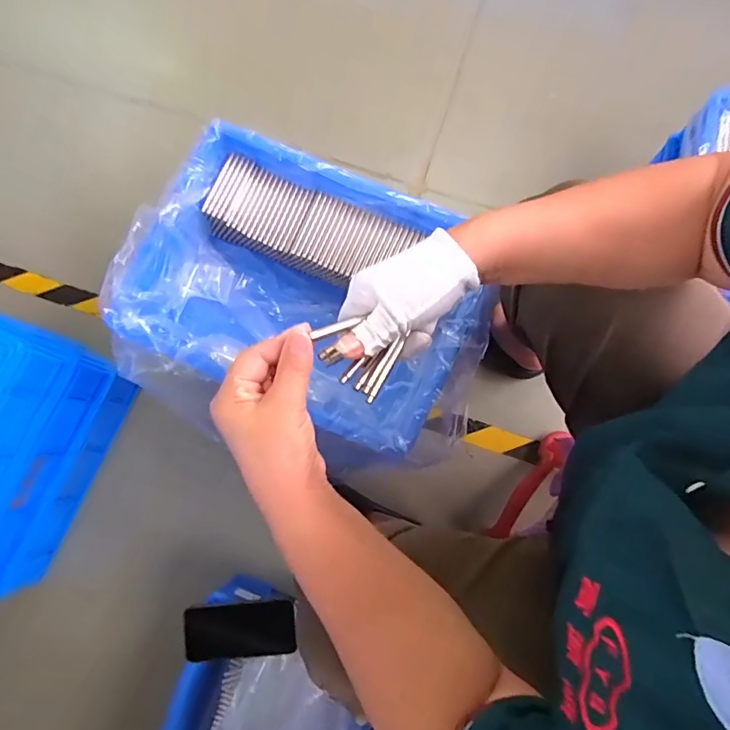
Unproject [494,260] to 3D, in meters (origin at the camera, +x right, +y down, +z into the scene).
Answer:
(0.096, -0.077, 0.346)

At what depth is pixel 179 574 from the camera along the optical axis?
2.928 ft

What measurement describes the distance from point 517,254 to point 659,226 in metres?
0.103

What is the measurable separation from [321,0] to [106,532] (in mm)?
1265

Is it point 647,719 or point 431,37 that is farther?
point 431,37

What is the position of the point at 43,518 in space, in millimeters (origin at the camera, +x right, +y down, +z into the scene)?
(-524, 250, 765)

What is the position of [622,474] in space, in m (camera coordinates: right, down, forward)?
(0.150, 0.064, 0.274)

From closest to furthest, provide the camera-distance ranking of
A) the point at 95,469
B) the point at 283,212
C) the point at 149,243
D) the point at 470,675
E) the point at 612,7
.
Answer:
the point at 470,675 → the point at 149,243 → the point at 283,212 → the point at 95,469 → the point at 612,7

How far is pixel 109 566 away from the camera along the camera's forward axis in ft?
2.790

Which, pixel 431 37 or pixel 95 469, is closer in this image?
pixel 95 469

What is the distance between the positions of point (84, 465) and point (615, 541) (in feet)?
2.729

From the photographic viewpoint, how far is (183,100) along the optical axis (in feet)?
3.876

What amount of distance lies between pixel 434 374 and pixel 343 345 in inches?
9.24

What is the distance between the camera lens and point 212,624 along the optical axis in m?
0.677

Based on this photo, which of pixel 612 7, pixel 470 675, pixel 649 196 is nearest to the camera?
pixel 470 675

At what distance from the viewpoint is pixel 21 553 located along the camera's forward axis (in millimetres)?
741

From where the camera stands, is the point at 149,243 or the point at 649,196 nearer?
the point at 649,196

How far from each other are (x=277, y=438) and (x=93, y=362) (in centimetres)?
57.4

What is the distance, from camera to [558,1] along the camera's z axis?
40.87 inches

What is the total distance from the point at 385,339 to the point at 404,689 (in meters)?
0.231

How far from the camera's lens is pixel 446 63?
45.51 inches

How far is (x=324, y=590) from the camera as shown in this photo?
292 mm

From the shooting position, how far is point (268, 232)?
639 millimetres
